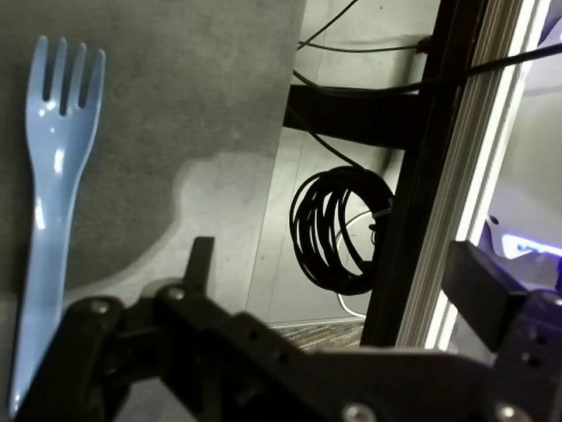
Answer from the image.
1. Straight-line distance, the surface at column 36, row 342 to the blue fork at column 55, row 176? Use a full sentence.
distance from the surface at column 36, row 342 to the blue fork at column 55, row 176 is roughly 0.077 m
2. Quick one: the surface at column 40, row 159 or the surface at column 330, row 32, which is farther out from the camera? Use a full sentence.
Between the surface at column 330, row 32 and the surface at column 40, row 159, the more distant from the lens is the surface at column 330, row 32.
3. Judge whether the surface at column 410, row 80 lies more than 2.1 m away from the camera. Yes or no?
no
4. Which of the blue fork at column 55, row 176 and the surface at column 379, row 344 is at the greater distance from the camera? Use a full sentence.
Comparing how far the blue fork at column 55, row 176 and the surface at column 379, row 344 are from the camera, the farther is the surface at column 379, row 344.
